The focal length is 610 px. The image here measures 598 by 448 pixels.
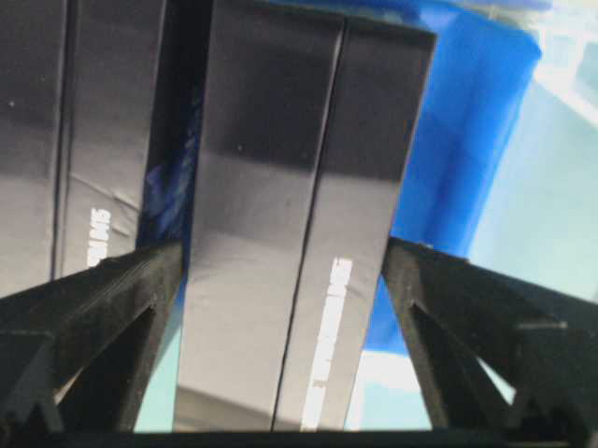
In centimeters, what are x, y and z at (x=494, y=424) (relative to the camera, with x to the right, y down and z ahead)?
(3.8, 3.6, 11.4)

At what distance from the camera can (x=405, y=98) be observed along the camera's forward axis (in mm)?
137

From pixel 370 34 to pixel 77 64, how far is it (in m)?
0.069

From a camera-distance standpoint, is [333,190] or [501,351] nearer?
[501,351]

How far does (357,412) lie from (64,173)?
0.504ft

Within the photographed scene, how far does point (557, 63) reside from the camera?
185mm

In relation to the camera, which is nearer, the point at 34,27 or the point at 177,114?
the point at 34,27

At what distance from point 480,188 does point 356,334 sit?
90 mm

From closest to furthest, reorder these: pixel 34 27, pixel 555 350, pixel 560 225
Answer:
pixel 555 350
pixel 34 27
pixel 560 225

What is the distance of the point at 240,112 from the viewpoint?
13.9 cm

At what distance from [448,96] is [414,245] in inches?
3.72

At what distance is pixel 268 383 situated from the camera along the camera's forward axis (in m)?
0.169

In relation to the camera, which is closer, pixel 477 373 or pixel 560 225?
pixel 477 373

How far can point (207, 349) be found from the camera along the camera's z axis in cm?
16.5

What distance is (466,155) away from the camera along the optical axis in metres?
0.226

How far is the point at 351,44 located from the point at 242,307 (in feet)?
0.234

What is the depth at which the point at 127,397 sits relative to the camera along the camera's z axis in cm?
12.0

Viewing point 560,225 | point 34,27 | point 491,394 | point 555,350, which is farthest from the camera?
point 560,225

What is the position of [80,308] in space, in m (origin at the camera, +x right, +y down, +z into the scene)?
(-0.036, 0.013, 0.101)

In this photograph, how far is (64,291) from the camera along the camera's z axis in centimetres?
11.0

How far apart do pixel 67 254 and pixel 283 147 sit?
69mm

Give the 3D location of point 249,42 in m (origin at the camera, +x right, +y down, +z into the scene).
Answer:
(-0.010, -0.041, 0.133)

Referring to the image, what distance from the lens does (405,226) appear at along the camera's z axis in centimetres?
23.7
